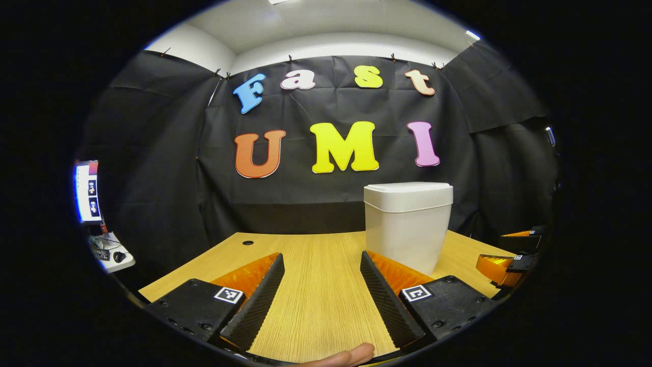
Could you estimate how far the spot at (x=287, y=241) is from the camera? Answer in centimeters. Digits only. 61.2
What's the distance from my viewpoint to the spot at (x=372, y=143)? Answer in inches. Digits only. 30.0
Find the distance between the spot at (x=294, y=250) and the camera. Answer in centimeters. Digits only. 53.6
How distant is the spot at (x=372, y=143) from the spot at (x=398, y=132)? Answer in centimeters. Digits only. 17.2
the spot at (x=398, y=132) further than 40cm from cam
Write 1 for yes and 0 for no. 1
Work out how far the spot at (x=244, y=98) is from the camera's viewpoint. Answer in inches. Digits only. 30.3
